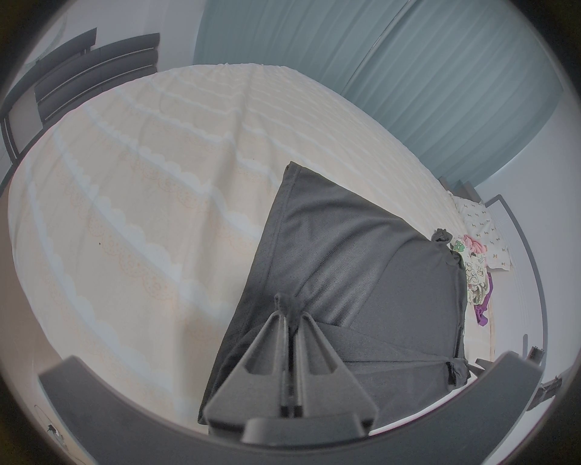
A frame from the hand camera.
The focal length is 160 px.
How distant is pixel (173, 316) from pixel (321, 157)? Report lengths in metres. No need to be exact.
about 0.30 m
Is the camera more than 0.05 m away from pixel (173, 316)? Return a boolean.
true
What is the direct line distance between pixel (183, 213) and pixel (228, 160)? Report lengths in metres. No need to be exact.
about 0.09 m
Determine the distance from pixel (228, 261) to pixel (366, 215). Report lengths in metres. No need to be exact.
about 0.20 m
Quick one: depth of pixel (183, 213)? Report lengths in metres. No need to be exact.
about 0.13 m
